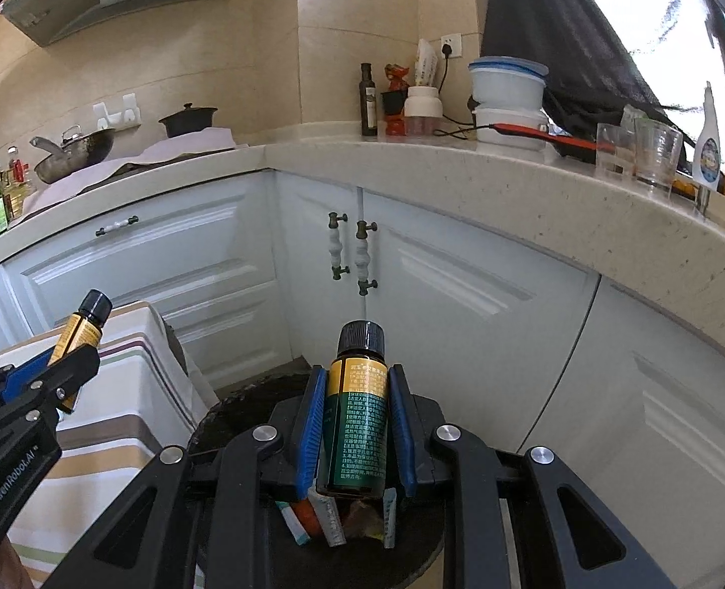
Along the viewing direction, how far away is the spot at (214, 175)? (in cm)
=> 63.9
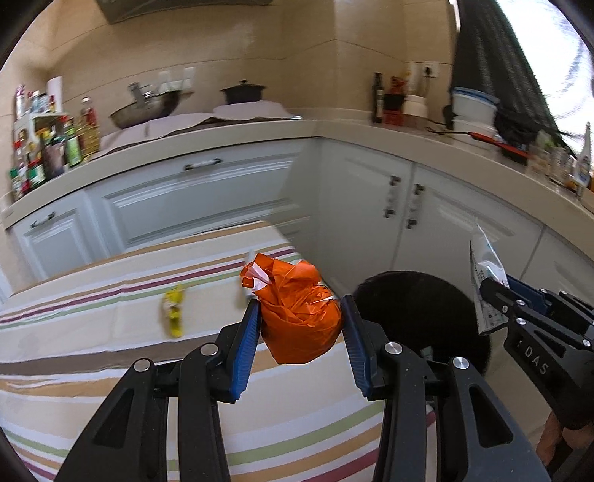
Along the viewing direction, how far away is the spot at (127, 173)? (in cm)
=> 52.5
